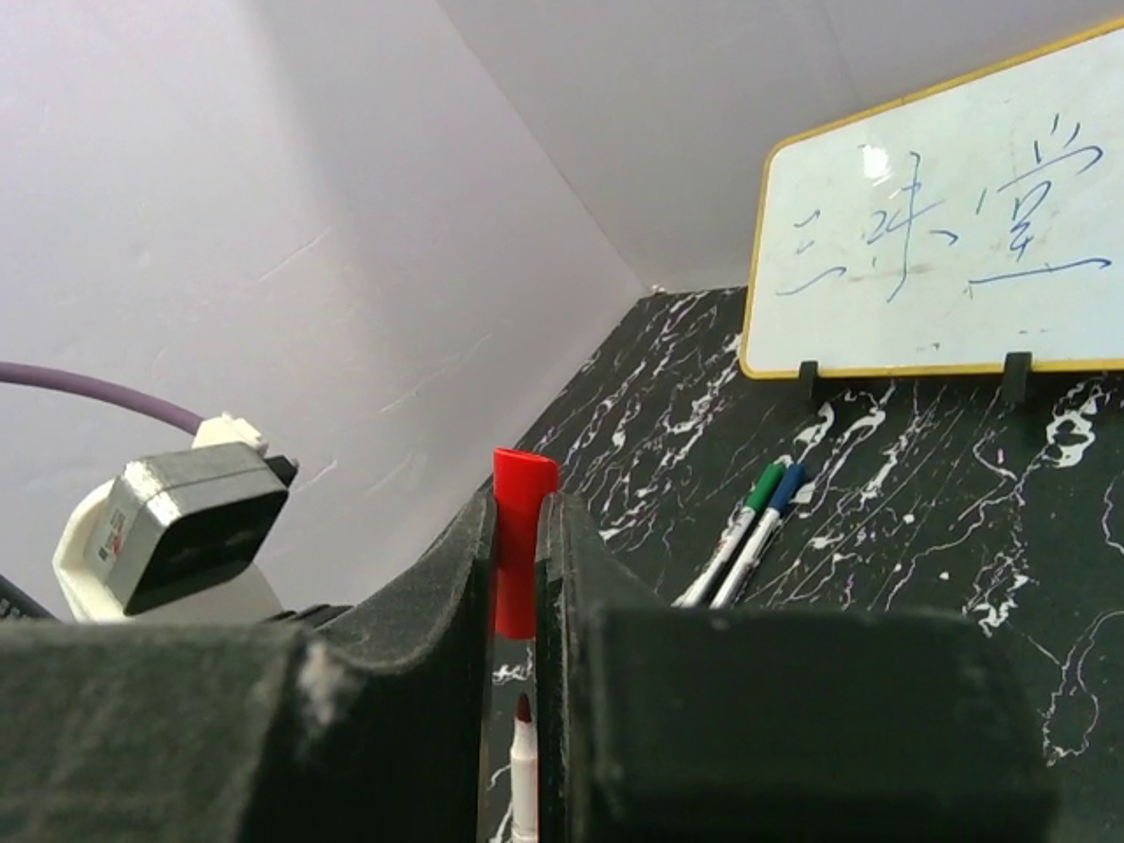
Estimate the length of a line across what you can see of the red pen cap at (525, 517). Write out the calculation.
True size ≈ 3.7 cm
Endpoints: (525, 452), (525, 638)
Size in pixels = 638 - 452 = 186 px
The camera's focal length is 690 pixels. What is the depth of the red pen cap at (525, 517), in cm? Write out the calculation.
Depth = focal length · true size / size in pixels = 690 · 3.7 / 186 = 13.7 cm
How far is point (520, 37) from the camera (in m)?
0.740
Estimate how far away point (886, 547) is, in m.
0.419
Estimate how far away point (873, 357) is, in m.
0.494
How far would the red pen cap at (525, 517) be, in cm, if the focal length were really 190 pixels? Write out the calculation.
Depth = focal length · true size / size in pixels = 190 · 3.7 / 186 = 3.8 cm
